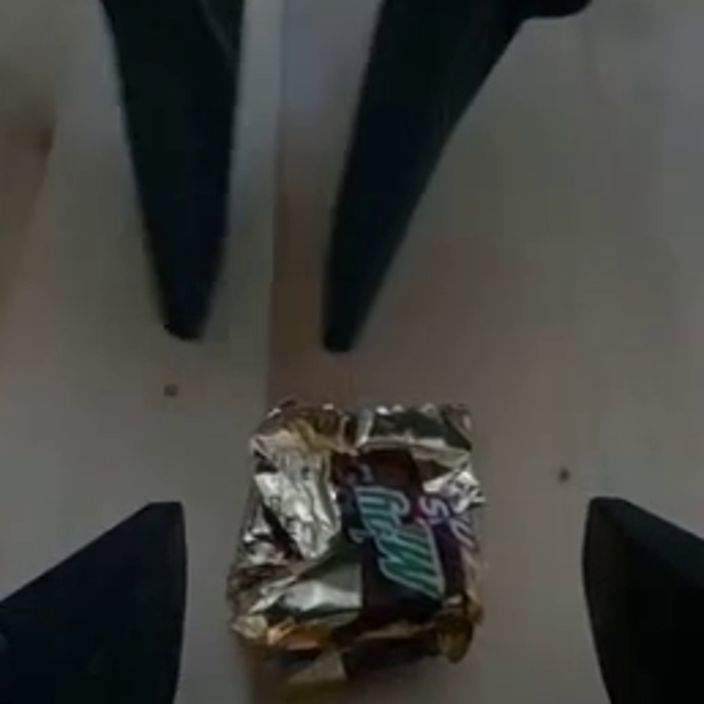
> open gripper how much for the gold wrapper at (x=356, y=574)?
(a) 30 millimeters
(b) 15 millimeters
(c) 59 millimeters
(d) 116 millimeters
a
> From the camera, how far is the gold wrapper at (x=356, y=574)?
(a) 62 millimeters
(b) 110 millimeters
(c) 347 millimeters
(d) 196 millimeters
b
